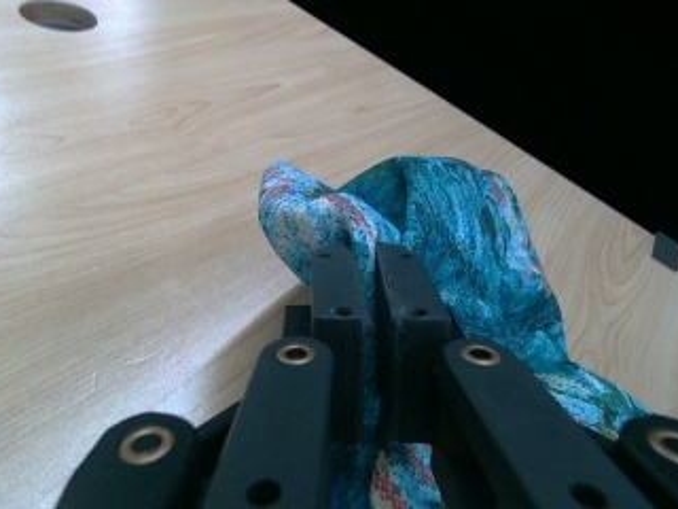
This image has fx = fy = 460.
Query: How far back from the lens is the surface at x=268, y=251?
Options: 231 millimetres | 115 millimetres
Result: 231 millimetres
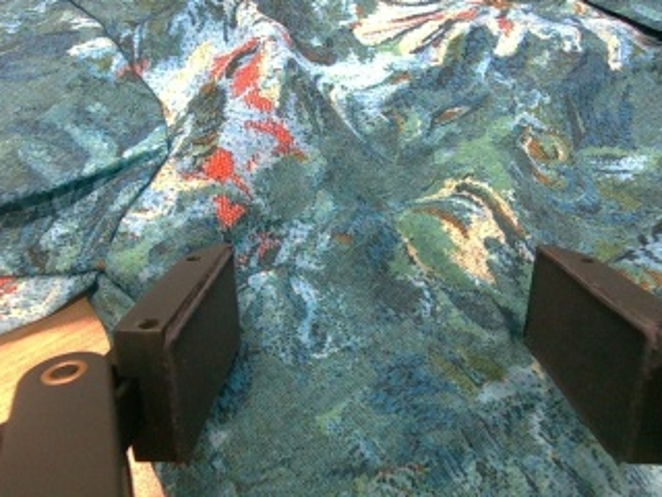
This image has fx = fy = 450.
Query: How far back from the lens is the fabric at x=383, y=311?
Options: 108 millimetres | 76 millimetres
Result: 108 millimetres
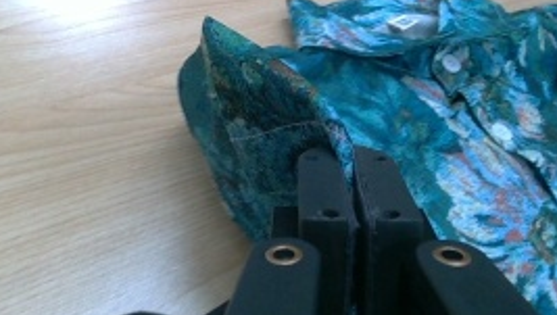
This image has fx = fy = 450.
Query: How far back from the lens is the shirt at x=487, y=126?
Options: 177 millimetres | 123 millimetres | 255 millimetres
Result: 255 millimetres
